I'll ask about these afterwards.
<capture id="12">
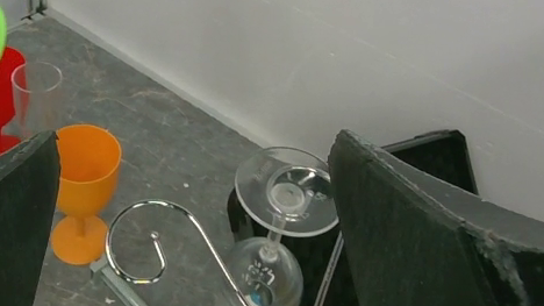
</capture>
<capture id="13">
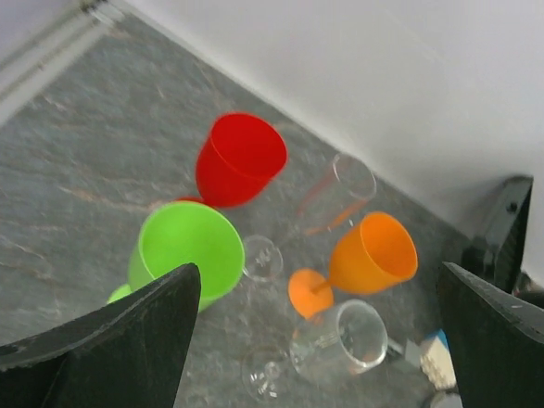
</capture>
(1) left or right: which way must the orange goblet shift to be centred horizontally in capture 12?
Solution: Right.
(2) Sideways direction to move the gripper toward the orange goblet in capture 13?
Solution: Right.
